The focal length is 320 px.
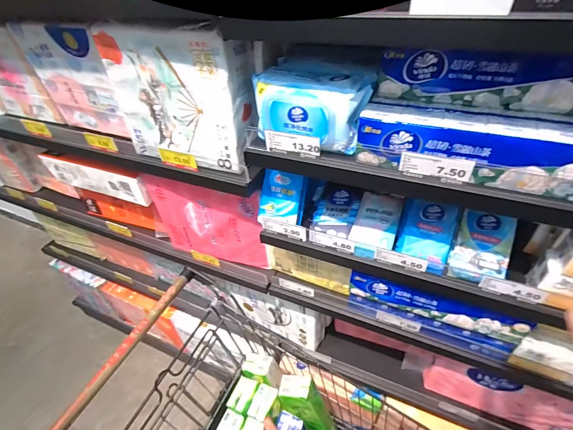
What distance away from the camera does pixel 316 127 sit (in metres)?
0.480

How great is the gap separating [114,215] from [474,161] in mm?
1021

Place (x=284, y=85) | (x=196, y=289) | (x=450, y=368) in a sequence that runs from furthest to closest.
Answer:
(x=196, y=289), (x=450, y=368), (x=284, y=85)

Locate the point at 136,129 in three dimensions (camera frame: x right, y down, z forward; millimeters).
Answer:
(-310, -176, 654)

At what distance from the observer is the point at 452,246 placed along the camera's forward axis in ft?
1.836

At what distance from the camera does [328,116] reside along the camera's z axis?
1.522 feet

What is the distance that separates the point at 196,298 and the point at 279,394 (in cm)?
54.3

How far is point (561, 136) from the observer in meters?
0.366

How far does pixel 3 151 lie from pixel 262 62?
112.7 cm

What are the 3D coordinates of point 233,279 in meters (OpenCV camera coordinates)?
(-0.147, 0.179, 0.884)

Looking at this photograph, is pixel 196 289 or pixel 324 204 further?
pixel 196 289

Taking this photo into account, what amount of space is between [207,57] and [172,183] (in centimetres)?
33.5

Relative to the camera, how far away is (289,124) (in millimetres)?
499

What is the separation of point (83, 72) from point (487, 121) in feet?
2.472

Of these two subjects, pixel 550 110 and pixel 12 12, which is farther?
pixel 12 12

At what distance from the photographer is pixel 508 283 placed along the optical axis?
51.1 cm

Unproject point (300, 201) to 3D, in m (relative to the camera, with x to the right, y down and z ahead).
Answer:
(0.028, -0.028, 0.645)

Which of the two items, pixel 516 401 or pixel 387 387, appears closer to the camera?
pixel 516 401

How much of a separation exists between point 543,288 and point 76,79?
0.969 meters

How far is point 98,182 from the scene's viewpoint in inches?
34.60

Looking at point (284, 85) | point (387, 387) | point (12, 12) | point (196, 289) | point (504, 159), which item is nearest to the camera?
point (504, 159)

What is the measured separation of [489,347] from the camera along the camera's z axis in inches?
24.64

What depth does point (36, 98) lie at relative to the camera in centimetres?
83.7
